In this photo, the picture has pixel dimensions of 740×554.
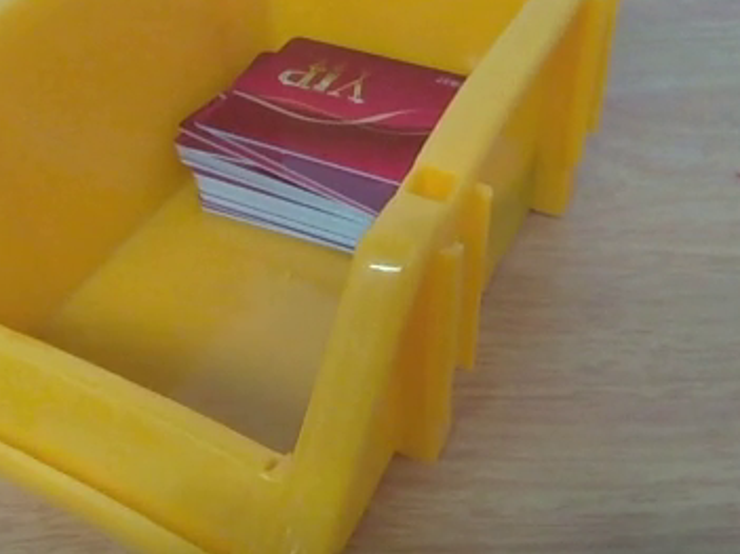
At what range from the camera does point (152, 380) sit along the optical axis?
0.655 ft

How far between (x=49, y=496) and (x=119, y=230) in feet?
0.323

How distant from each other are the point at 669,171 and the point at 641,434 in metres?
0.100

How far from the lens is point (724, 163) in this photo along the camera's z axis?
255 millimetres

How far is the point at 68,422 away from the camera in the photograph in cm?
14.1

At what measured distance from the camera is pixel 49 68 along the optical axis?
0.187 metres

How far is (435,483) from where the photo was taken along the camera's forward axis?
0.180 m

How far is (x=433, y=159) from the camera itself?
0.135 m

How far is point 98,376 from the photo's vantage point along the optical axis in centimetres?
14.2

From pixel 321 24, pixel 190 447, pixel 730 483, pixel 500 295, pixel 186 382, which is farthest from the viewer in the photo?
pixel 321 24

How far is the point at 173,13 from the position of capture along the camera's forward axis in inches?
8.67

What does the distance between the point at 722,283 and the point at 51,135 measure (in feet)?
0.566

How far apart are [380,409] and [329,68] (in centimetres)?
14.0

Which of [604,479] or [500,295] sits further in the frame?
[500,295]

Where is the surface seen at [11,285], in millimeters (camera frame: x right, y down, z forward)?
(-85, 2, 195)

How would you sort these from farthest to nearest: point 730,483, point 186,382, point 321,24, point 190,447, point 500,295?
point 321,24 → point 500,295 → point 186,382 → point 730,483 → point 190,447

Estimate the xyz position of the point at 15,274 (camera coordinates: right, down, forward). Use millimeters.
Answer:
(-84, 0, 196)

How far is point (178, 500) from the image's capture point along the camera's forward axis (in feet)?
0.437

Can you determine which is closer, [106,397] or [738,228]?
[106,397]

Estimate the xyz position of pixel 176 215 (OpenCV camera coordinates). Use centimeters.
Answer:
(-5.6, -1.8, 24.0)

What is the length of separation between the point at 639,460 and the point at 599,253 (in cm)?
6.7

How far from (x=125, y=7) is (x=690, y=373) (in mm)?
163

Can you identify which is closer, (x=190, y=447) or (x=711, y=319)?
(x=190, y=447)
